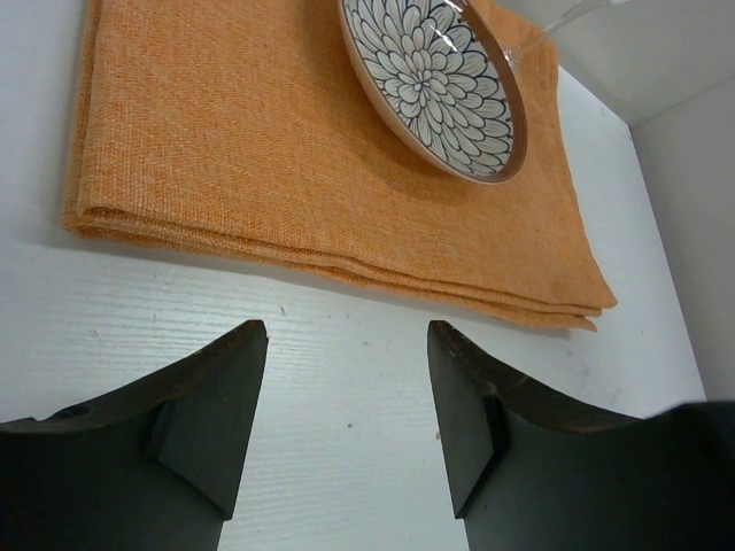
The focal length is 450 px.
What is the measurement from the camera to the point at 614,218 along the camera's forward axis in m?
0.605

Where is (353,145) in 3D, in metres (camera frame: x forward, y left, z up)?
(0.301, 0.012, 0.092)

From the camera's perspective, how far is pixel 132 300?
0.195m

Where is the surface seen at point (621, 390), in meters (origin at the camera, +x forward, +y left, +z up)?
(0.470, -0.266, -0.115)

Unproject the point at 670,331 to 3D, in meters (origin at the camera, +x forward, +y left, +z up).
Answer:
(0.620, -0.418, -0.069)

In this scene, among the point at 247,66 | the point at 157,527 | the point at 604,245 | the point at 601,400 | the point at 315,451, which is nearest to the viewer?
the point at 157,527

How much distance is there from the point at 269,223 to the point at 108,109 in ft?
0.266

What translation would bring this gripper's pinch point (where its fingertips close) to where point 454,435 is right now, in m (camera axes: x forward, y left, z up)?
(-0.037, -0.027, -0.022)

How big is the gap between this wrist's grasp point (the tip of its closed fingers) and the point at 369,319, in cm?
12.8

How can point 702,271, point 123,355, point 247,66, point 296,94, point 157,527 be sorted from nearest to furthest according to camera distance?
point 157,527 < point 123,355 < point 247,66 < point 296,94 < point 702,271

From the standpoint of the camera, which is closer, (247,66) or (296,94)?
(247,66)

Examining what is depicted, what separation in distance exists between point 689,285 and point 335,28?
693mm

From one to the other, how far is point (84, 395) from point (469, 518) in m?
0.154

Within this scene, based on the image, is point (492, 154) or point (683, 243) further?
point (683, 243)

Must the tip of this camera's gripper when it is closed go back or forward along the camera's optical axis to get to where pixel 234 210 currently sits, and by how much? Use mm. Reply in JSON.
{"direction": "forward", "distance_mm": 60}

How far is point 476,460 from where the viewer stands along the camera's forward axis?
0.091 m

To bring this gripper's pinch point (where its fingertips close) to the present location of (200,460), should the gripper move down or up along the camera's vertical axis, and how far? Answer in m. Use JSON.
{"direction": "down", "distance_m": 0.020}

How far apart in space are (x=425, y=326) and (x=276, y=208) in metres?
0.135

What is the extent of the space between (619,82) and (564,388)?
56.4cm

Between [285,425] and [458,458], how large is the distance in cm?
13.6

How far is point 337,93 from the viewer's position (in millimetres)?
306

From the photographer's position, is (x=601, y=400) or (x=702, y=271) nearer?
(x=601, y=400)

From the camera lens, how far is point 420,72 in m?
0.366

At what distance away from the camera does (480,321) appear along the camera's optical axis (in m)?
0.348

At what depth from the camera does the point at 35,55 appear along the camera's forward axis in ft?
0.647

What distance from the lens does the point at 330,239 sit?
0.781 feet

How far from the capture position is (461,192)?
362 mm
